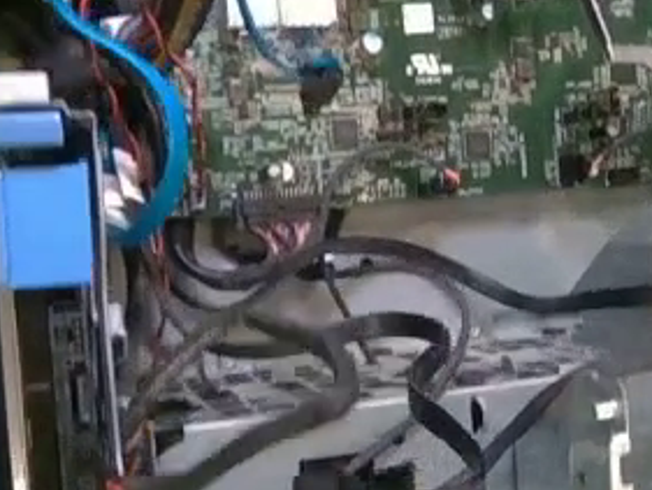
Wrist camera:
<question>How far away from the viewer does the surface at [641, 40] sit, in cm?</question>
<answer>41.2 cm</answer>
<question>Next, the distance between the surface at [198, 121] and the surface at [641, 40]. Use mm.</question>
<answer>204 mm</answer>
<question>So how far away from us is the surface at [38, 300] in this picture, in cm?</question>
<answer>20.5 cm</answer>
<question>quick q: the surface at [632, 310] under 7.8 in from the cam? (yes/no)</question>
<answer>no</answer>
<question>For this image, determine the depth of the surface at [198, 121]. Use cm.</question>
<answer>34.5 cm</answer>
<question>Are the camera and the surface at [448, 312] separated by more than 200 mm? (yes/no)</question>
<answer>yes</answer>
